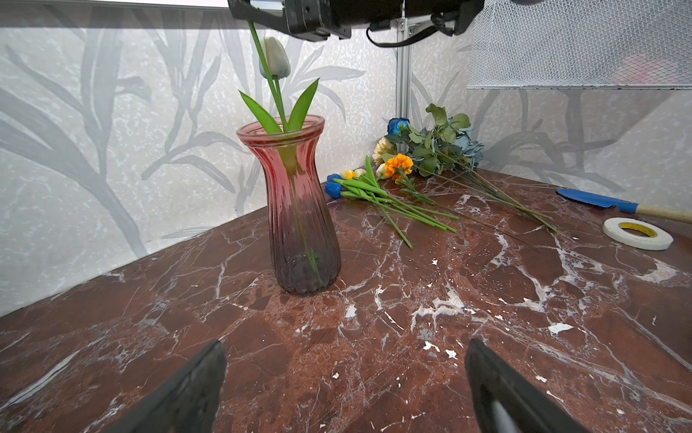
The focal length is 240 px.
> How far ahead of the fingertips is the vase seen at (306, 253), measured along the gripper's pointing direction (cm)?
~20.7 cm
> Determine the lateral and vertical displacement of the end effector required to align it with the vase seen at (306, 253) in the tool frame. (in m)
left: 0.048 m / down: 0.100 m
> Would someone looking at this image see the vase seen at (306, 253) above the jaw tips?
yes
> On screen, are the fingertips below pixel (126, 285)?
yes
